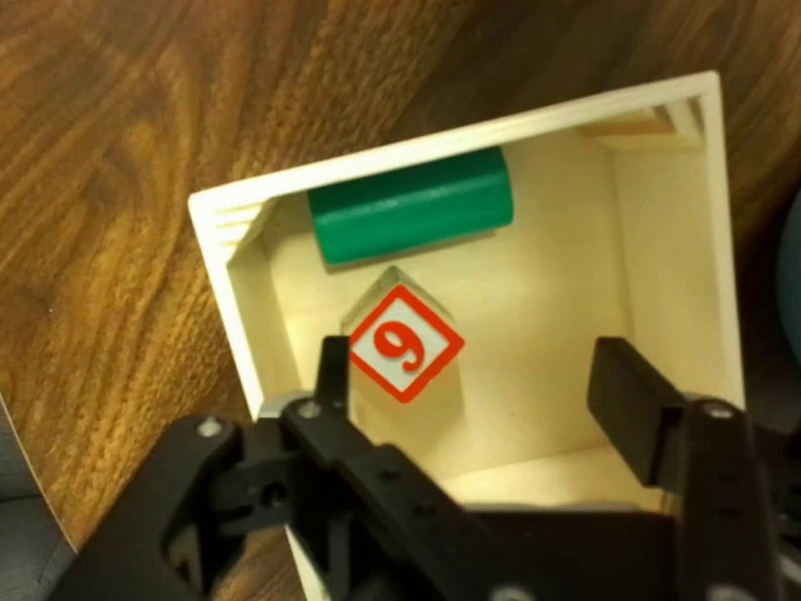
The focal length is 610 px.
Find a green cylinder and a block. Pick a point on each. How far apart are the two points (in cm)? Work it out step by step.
Green cylinder: at (412, 207), depth ≈ 18.4 cm
Block: at (407, 345), depth ≈ 19.5 cm
Difference across the image ≈ 4.2 cm
Depth difference = 19.5 − 18.4 = 1.1 cm
Distance = √(difference across the image² + depth difference²) = √(4.2² + 1.1²) = 4.3 cm
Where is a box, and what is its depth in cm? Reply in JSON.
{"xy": [724, 250], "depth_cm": 16.0}
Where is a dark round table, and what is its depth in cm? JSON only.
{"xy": [93, 166], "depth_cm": 21.0}
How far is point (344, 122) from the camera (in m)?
0.207
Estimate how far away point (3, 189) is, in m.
0.211
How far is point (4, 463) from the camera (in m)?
0.920
